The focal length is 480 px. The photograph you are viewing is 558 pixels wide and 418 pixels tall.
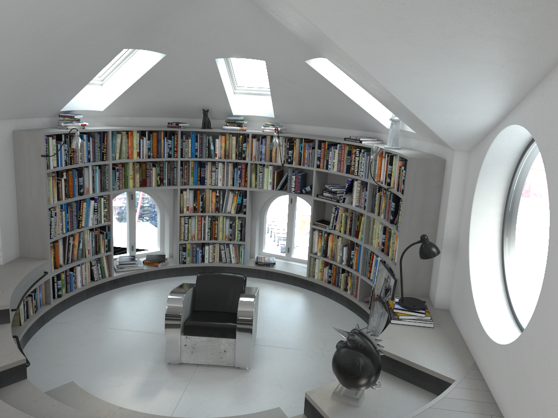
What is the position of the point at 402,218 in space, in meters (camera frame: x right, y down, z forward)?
(1.19, 0.23, 4.64)

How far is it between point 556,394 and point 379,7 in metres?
2.06

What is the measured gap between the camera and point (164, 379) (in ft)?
14.3

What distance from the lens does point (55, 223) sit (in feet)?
17.3

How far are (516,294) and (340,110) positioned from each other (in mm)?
12562

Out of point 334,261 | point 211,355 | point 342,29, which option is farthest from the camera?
point 334,261

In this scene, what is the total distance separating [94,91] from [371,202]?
353 centimetres

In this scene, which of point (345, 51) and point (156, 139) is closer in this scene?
point (345, 51)

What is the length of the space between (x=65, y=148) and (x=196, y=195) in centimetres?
185

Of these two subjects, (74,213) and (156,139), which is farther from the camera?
(156,139)

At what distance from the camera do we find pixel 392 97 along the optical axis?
3.38 meters

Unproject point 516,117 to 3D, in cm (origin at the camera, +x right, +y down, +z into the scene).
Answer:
(156, -50, 317)

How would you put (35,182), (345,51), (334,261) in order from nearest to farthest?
(345,51) → (35,182) → (334,261)

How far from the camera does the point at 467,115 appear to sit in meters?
3.41

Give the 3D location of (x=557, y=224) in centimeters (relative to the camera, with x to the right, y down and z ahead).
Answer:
(143, 15, 248)

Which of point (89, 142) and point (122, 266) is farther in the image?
point (122, 266)

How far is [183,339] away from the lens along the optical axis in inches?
178

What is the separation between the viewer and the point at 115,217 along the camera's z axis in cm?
2350

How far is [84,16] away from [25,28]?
46 centimetres

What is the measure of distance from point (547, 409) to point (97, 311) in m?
4.67

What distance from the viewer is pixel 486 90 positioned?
3.00 m

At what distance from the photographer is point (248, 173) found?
6.55 meters

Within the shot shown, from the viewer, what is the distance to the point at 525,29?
233cm
